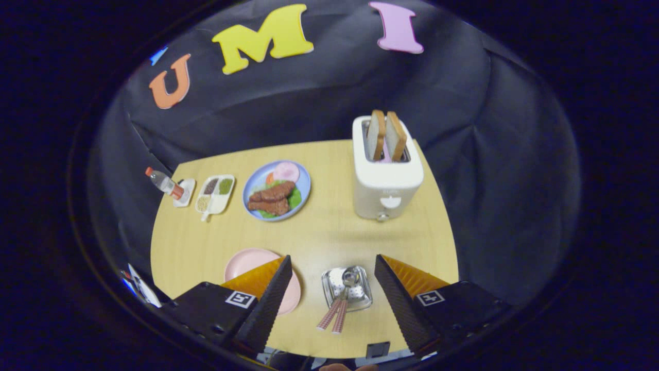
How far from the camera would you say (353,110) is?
0.538 metres

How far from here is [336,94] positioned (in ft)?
1.570

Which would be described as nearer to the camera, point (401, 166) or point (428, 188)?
point (401, 166)

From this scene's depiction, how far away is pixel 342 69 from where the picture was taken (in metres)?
0.390

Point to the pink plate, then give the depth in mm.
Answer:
(252, 263), 322 mm

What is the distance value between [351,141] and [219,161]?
0.531m

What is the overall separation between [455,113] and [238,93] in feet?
2.820

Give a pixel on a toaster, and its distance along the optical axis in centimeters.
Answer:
(386, 175), 25.2 centimeters

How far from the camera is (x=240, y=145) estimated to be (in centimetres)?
64.3

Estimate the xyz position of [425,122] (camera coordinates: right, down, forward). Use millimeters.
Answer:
(372, -302, 553)

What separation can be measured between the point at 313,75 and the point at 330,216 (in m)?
0.495

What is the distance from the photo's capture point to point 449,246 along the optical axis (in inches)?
12.27

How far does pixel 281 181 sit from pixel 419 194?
1.240 ft

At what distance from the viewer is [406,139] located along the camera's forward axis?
255mm

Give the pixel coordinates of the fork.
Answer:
(329, 312)

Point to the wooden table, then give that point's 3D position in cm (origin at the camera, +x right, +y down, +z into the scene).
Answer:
(329, 232), at (-1.0, 11.8, 36.9)

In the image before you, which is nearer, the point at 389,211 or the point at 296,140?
the point at 389,211

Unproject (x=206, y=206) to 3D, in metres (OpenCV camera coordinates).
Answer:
(-0.416, 0.071, 0.416)

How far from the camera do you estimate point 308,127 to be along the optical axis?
597 mm

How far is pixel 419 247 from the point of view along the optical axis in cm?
32.5

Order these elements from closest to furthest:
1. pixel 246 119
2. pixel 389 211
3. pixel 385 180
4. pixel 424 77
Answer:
pixel 385 180, pixel 389 211, pixel 424 77, pixel 246 119

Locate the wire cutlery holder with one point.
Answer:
(348, 288)
